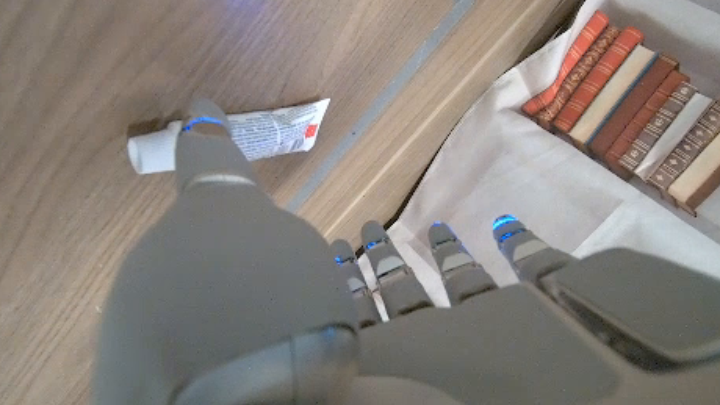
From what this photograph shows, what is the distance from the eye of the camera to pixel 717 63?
0.414 m

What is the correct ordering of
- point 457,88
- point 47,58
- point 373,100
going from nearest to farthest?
point 47,58 → point 373,100 → point 457,88

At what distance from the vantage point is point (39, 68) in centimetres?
11.7

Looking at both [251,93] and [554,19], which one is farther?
[554,19]

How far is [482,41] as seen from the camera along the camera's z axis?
1.152 feet

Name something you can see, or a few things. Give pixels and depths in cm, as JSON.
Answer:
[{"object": "wooden desk", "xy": [32, 110], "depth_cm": 12.3}, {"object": "toothpaste", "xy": [257, 133], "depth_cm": 19.1}, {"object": "printed backdrop", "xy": [562, 158], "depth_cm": 40.0}]

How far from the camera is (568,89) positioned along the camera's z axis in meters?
0.452

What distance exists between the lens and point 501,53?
1.326ft

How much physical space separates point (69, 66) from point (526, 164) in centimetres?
41.5

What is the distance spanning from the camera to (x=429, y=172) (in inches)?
18.63

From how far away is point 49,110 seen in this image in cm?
12.7

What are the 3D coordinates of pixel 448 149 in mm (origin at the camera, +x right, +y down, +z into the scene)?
(110, -61, 457)

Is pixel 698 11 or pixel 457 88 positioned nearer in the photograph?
pixel 457 88

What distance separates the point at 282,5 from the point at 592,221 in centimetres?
36.8

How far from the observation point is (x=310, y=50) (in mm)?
204

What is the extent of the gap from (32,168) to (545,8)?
18.22 inches

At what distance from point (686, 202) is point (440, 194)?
0.244m

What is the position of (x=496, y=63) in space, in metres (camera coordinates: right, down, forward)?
(0.149, -0.140, 0.408)
